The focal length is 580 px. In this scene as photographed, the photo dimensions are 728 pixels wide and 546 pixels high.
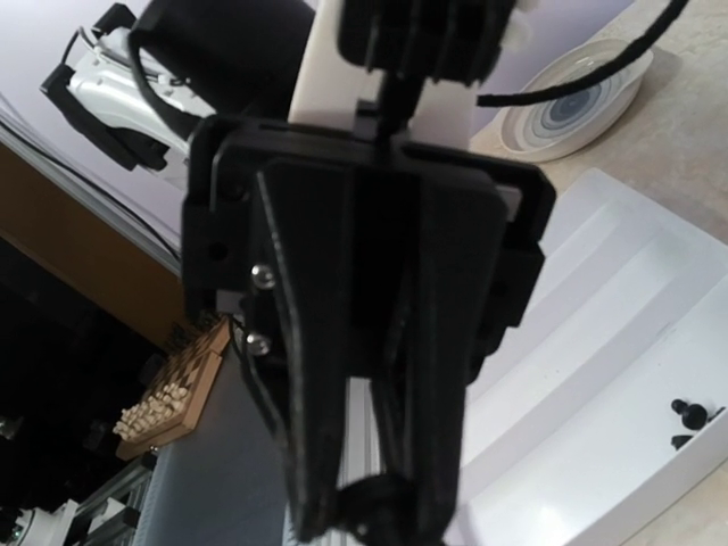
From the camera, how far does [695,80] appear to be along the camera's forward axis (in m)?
0.493

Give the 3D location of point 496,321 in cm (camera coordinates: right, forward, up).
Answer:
(4.2, 17.3, -1.5)

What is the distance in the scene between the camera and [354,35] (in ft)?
0.385

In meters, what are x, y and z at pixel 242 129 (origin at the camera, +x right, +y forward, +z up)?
(-0.030, 0.145, 0.037)

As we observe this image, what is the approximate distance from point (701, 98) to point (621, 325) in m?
0.245

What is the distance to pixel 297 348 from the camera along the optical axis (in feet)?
0.345

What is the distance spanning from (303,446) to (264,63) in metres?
0.148

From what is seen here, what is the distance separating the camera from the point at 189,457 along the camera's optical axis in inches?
32.20

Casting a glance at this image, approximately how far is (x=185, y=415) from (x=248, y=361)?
76.1cm

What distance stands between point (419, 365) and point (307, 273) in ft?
0.092

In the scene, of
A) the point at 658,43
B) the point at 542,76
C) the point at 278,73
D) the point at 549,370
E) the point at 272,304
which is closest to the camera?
the point at 272,304

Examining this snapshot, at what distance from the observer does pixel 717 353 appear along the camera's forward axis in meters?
0.322

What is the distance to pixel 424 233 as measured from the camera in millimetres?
124

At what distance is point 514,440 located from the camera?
15.68 inches

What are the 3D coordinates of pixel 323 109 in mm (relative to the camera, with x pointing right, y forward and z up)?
(-10, 156, 45)

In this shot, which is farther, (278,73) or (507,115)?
(507,115)

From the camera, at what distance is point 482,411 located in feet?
1.470

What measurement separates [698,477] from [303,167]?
0.288 meters

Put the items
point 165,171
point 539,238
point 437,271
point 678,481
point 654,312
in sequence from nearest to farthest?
point 437,271
point 539,238
point 678,481
point 654,312
point 165,171

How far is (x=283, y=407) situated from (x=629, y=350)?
12.44 inches

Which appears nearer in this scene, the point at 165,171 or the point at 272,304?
the point at 272,304

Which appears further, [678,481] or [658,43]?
[658,43]

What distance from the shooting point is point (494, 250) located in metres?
0.126
